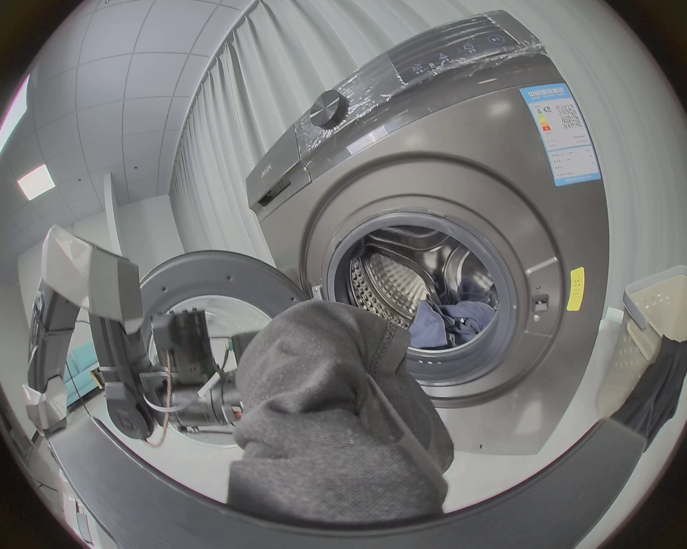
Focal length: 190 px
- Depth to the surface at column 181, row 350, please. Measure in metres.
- Roughly 0.125 metres.
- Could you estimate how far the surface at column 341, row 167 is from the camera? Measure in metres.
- Close to 0.244 metres.
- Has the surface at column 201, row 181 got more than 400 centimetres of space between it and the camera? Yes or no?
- no
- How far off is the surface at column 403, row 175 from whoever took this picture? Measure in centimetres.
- Roughly 21.3 centimetres.
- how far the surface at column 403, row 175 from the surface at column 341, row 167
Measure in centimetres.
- I get 8.9 centimetres.
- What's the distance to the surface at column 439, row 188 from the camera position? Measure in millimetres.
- Maybe 195 millimetres.
